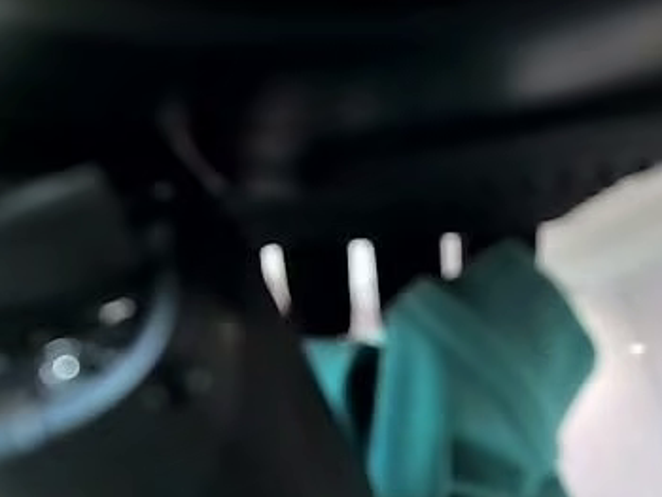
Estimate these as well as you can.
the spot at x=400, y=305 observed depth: 0.087 metres
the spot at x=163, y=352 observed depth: 0.053 metres
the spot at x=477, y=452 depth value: 0.078 metres
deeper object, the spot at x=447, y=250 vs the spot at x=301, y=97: the spot at x=447, y=250
